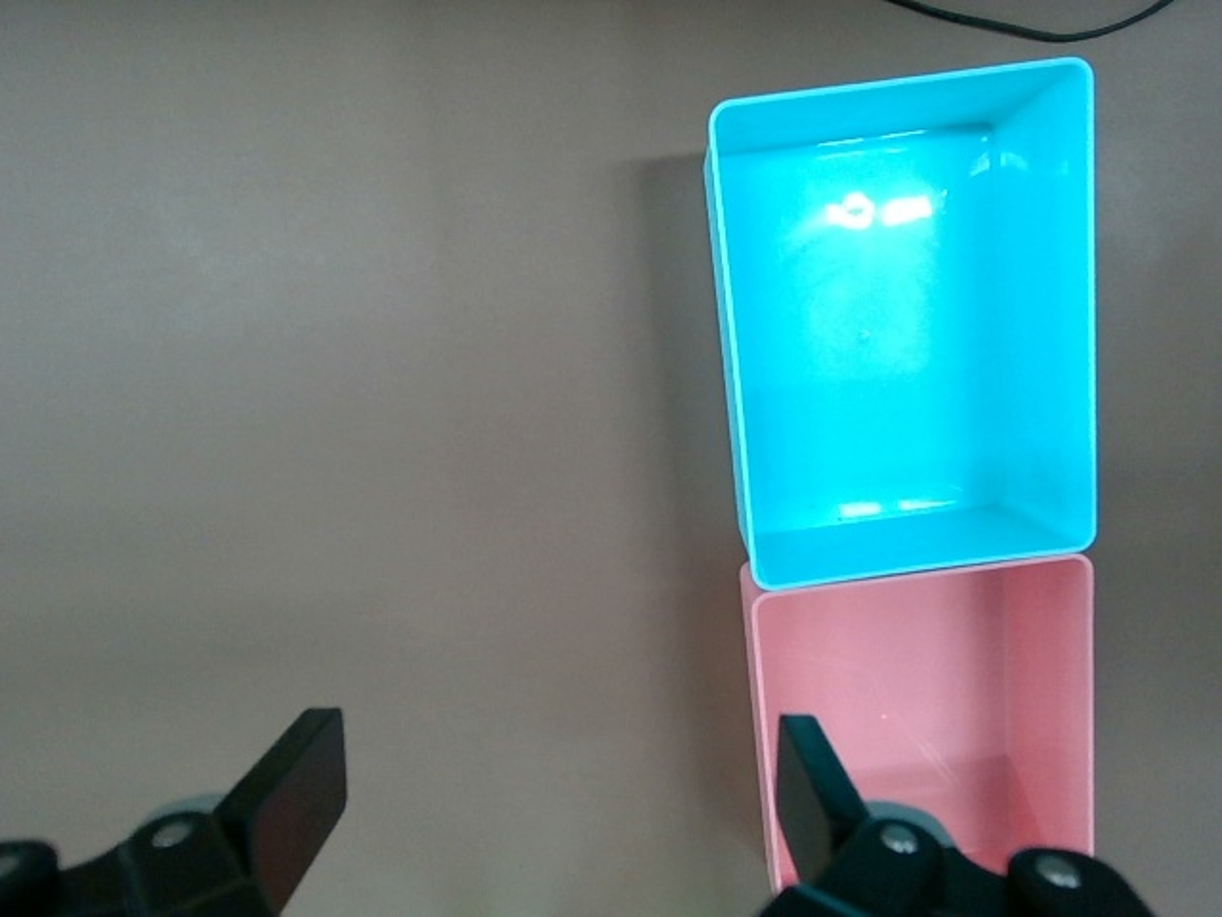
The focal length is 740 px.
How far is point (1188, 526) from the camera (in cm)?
61.0
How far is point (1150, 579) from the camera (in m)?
0.617
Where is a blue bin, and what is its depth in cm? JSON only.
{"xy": [902, 224], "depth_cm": 56.7}
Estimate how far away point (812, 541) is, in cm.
57.5
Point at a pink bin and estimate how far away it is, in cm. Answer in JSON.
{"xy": [948, 686], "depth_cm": 63.2}
